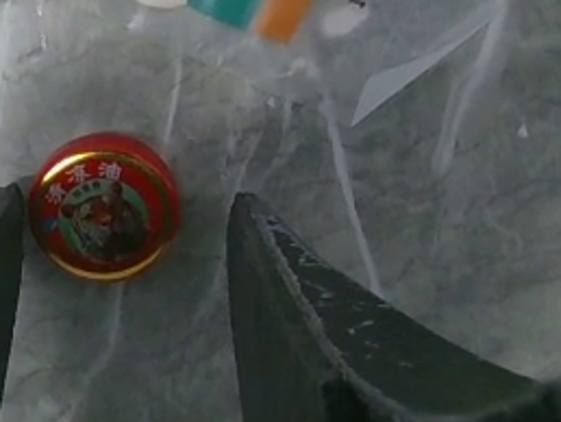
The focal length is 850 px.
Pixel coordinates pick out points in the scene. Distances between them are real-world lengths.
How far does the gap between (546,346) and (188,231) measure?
0.072 metres

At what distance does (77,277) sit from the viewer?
0.156 m

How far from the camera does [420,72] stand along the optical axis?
0.149 m

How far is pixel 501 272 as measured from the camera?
166 millimetres

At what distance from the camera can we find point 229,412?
17.0 centimetres

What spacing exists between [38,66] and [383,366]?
0.087 meters

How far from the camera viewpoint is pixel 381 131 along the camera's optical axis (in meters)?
0.152

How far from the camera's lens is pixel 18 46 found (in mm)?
138

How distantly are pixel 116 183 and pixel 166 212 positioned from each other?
0.010 metres

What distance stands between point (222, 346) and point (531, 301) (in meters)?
0.058

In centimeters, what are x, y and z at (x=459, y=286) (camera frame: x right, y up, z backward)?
(3.2, -1.3, -16.5)

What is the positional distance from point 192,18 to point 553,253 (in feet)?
0.259

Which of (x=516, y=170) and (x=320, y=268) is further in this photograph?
(x=516, y=170)

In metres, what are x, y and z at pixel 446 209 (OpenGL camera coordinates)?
(0.029, 0.001, -0.159)

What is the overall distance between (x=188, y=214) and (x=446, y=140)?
0.047 m

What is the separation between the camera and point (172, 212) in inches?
5.82

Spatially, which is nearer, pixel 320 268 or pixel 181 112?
pixel 320 268

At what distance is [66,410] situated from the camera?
0.166 m

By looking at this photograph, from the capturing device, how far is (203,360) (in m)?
0.165

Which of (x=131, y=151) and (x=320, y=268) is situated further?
(x=131, y=151)

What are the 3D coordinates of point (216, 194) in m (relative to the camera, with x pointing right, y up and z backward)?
(-0.012, 0.003, -0.153)
